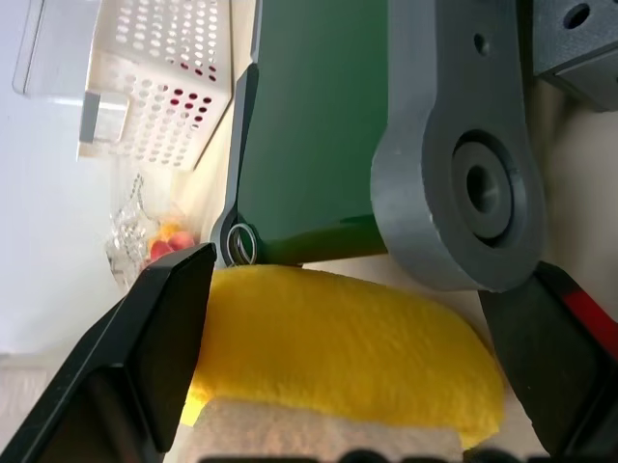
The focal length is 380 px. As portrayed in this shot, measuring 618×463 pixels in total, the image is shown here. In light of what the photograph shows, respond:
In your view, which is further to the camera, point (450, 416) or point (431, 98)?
point (450, 416)

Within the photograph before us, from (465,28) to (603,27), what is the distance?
0.101 ft

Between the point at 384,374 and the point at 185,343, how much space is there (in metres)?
0.046

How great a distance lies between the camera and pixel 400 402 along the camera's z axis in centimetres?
8.8

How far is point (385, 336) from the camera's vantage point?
0.316ft

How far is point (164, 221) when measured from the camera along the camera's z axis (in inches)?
16.13

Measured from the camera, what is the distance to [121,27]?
345 millimetres

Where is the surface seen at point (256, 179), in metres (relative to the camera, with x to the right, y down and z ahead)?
(-0.019, -0.019, 0.142)

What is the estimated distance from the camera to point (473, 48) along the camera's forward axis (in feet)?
0.246

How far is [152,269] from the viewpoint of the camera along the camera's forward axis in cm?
7.8

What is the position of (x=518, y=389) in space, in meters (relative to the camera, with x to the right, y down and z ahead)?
(0.045, 0.034, 0.081)

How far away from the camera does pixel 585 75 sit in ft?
0.291

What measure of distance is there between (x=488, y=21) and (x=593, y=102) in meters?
0.042

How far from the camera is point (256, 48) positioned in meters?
0.167

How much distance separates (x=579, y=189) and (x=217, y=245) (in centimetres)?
12.1

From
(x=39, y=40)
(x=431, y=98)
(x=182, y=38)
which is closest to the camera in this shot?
(x=431, y=98)

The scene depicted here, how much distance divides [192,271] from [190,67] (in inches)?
13.67

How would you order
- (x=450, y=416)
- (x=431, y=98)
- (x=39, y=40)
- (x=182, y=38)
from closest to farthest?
(x=431, y=98) → (x=450, y=416) → (x=182, y=38) → (x=39, y=40)

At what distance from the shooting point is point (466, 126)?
0.069 m

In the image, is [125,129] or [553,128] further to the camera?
[125,129]

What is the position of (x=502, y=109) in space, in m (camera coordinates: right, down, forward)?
(0.039, -0.024, 0.075)
